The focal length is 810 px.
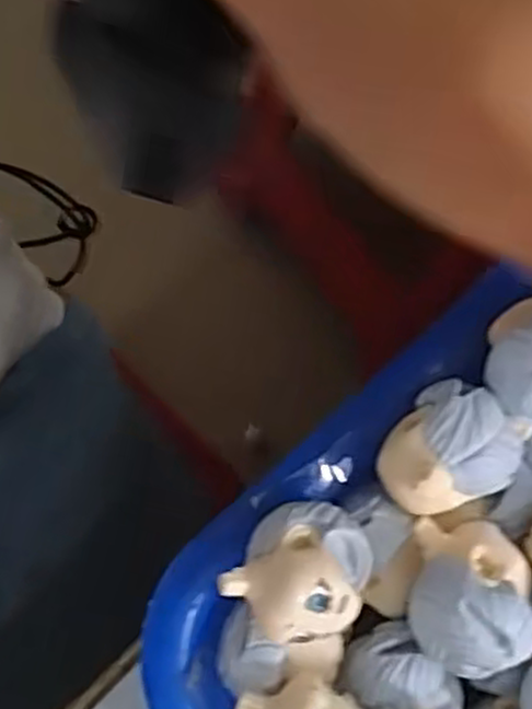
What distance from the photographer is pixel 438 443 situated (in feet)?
0.518

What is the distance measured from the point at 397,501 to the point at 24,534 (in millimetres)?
190

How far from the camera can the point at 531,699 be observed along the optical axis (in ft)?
0.501

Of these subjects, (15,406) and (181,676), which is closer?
(181,676)

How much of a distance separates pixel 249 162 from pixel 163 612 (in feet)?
2.307

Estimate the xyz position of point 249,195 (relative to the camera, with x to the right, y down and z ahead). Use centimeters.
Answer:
(-1.8, -16.5, 84.5)

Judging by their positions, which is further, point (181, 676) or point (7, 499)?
point (7, 499)

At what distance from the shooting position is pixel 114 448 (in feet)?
1.061

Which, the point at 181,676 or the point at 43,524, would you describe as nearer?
the point at 181,676

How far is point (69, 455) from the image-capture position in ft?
1.047

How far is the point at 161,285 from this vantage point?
0.910 m

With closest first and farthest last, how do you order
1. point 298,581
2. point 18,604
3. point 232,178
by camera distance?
point 298,581 → point 18,604 → point 232,178

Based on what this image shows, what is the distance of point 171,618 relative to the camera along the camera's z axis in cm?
16.5

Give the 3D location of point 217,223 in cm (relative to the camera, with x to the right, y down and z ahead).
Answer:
(-5.3, -14.1, 87.3)

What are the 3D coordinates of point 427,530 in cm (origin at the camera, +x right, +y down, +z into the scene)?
(3.2, 3.5, 16.3)

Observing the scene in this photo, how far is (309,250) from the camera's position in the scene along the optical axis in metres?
0.849

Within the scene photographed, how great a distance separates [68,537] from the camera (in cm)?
30.9

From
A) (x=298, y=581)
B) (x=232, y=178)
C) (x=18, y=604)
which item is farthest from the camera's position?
(x=232, y=178)

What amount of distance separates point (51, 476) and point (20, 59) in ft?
2.004

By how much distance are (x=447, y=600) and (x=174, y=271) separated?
778mm

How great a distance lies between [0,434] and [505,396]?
21.6cm

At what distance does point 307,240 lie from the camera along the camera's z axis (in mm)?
845
